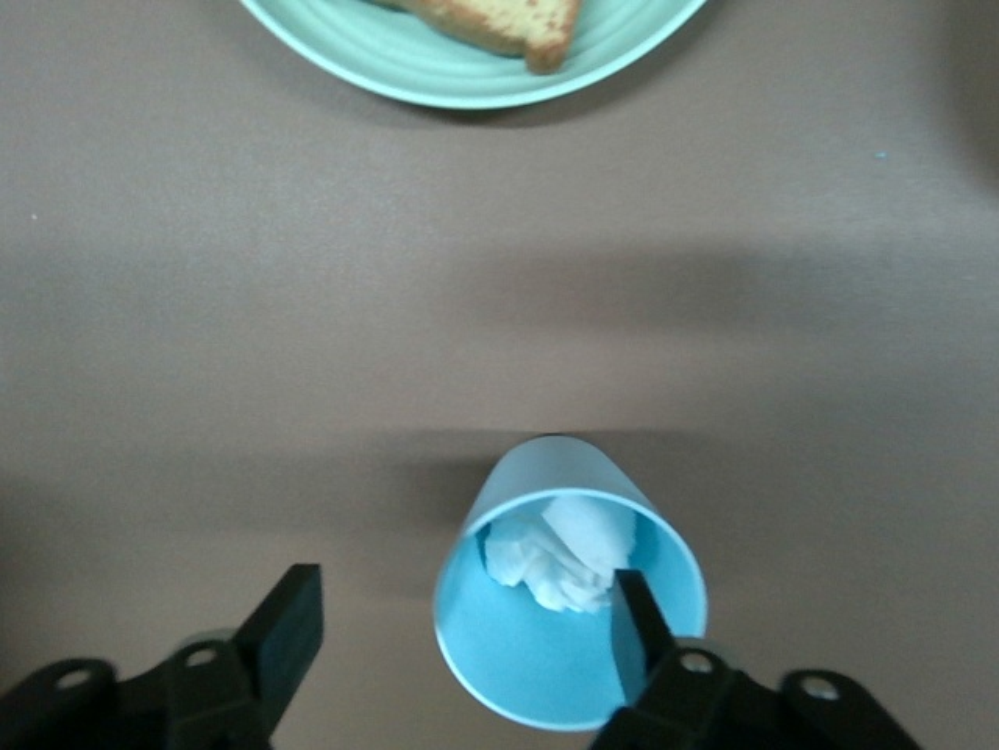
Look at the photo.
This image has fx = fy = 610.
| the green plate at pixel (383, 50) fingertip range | 18.5 centimetres. |
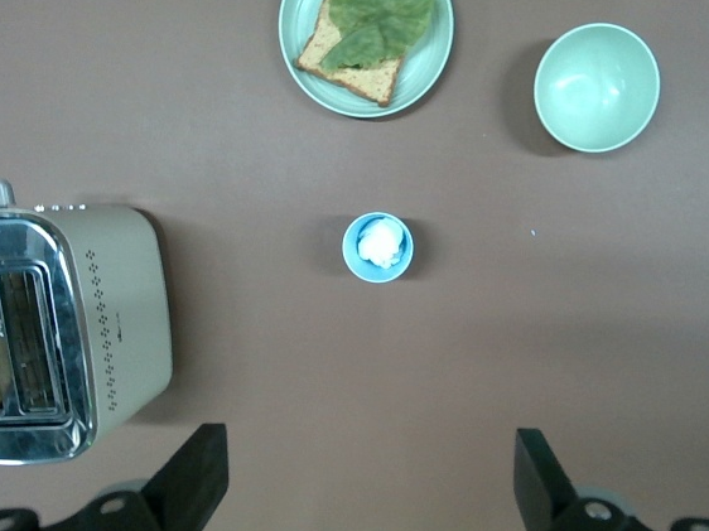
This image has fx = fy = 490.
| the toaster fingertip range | 41.7 centimetres. |
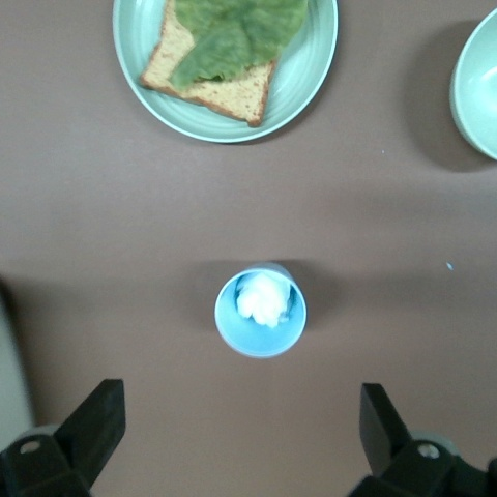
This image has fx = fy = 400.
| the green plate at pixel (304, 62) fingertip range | 31.8 centimetres. |
